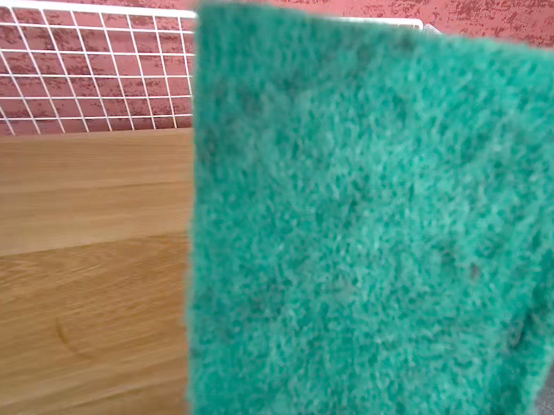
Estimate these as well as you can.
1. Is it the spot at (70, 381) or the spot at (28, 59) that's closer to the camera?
the spot at (70, 381)
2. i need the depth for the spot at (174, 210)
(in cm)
21.6 cm
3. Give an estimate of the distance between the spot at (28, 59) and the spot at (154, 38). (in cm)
10.7 cm
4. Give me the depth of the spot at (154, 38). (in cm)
38.4 cm
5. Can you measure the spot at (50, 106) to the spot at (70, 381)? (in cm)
32.9 cm
